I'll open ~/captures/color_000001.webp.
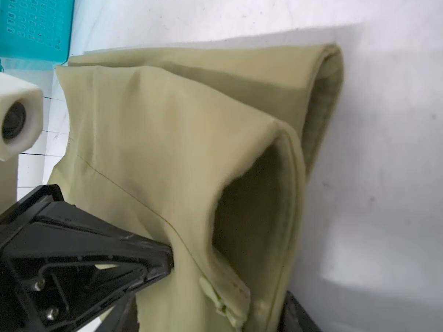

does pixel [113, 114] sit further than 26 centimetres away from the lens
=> no
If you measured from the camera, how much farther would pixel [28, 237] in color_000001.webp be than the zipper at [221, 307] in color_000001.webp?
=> 2.7 centimetres
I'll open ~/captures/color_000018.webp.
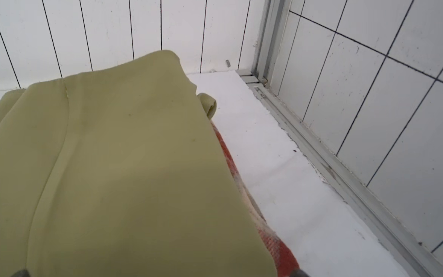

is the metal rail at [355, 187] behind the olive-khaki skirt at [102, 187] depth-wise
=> yes
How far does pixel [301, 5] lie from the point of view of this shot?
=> 43.2 centimetres
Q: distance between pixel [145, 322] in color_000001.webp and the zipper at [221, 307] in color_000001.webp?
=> 7.8 centimetres
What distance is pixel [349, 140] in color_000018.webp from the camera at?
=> 38.3 centimetres
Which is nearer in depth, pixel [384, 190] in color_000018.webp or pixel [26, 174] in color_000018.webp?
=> pixel [26, 174] in color_000018.webp
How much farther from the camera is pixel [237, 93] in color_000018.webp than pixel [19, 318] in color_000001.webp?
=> 29.1 centimetres
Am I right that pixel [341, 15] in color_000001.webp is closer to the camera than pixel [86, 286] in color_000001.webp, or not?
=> yes
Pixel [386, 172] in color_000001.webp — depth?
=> 7.7 centimetres
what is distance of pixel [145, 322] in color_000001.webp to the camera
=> 14.8 centimetres
